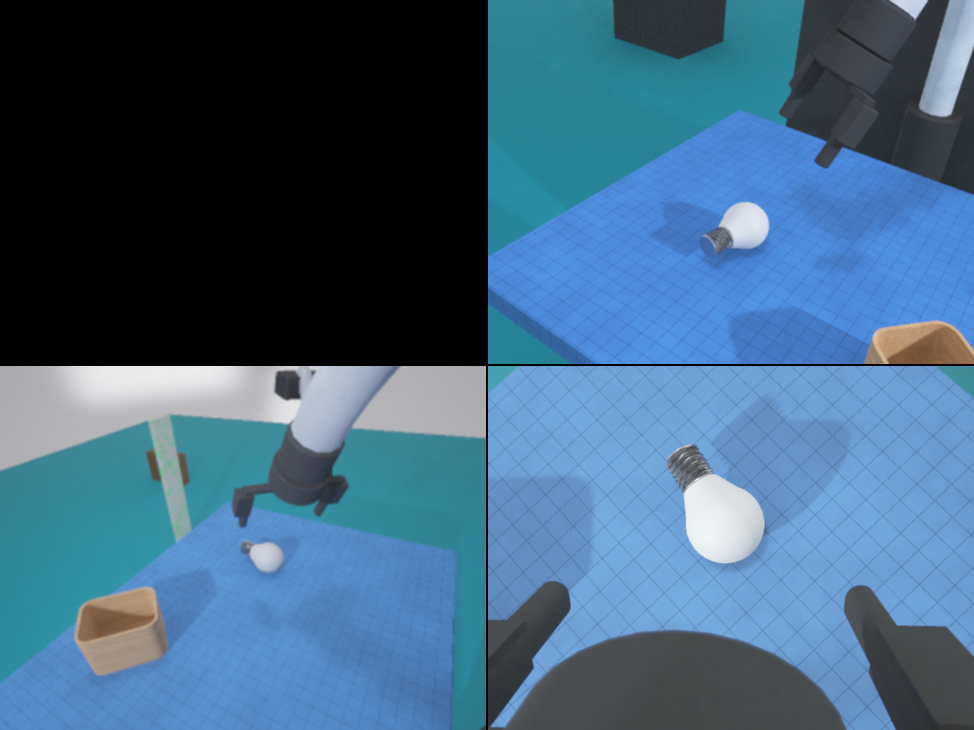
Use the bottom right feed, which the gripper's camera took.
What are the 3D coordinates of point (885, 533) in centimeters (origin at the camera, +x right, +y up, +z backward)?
(10.9, 1.0, -28.0)

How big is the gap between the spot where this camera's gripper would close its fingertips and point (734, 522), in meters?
0.094

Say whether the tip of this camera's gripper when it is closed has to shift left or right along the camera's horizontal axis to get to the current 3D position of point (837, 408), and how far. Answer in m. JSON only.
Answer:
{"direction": "right", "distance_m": 0.088}

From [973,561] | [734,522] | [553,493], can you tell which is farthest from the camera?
[553,493]

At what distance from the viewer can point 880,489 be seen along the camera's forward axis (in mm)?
284

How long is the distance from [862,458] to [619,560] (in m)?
0.192

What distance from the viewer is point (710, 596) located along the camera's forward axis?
0.931 feet

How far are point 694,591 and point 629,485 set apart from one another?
93mm

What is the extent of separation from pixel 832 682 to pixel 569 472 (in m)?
0.245

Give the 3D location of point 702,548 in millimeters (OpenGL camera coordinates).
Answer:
(-18, -1, -250)

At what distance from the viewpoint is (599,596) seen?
29.0 cm

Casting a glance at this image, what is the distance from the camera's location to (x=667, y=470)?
29.7 cm

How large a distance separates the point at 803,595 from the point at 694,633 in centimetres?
21.9

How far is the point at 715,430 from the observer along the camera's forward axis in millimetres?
298

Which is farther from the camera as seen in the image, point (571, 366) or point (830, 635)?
point (571, 366)

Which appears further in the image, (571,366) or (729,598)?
(571,366)

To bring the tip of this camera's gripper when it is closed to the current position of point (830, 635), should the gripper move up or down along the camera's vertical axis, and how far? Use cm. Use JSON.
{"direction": "down", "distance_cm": 4.1}

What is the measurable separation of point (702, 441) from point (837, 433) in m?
0.100

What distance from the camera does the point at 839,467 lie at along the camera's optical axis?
28.8cm

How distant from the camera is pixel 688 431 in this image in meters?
0.300

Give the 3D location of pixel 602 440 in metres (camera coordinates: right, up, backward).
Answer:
(-0.098, 0.082, -0.304)

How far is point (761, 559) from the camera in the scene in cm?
28.4

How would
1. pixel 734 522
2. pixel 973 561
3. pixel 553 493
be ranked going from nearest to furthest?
pixel 734 522
pixel 973 561
pixel 553 493

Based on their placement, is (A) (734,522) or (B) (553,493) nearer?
(A) (734,522)

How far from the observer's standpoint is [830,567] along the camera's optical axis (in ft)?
0.920

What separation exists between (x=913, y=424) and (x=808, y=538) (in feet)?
0.371

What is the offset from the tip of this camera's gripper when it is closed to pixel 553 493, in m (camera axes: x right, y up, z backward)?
(-0.125, 0.062, -0.149)
